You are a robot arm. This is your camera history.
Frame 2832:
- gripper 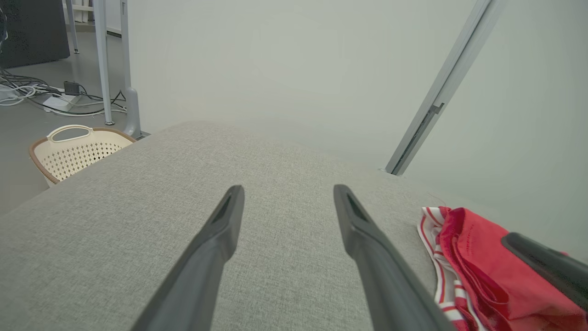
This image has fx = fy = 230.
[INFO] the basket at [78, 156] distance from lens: 26.6 inches
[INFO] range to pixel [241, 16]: 25.2 inches
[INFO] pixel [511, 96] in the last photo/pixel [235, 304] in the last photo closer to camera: Pixel [235, 304] in the last photo
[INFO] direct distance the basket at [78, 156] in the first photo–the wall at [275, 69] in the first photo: 26.5 inches
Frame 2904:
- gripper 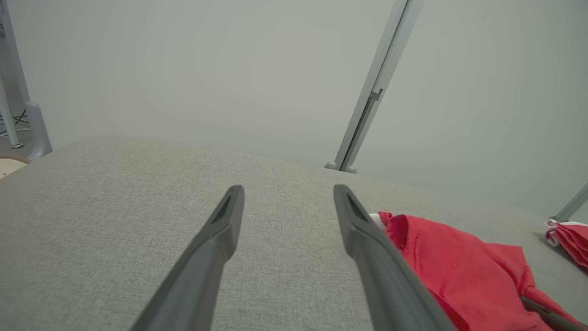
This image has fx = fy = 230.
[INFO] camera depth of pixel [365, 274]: 2.8 inches
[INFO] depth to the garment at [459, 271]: 7.9 inches
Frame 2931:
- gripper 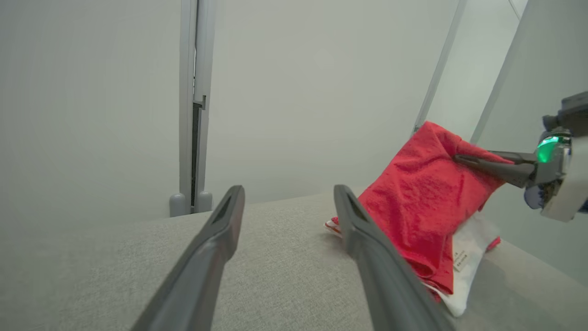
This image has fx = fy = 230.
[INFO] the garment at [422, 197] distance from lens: 11.3 inches
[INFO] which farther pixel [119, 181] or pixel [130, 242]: Pixel [119, 181]
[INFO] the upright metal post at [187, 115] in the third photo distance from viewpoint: 21.2 inches
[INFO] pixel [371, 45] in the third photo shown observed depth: 29.9 inches
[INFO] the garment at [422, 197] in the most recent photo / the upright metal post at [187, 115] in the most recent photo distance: 20.5 inches
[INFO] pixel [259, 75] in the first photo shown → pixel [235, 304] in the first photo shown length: 27.1 inches
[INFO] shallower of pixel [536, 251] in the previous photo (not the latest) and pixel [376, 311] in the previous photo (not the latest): Pixel [376, 311] in the previous photo (not the latest)
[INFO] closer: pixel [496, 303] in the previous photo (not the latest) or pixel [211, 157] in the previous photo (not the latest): Pixel [496, 303] in the previous photo (not the latest)
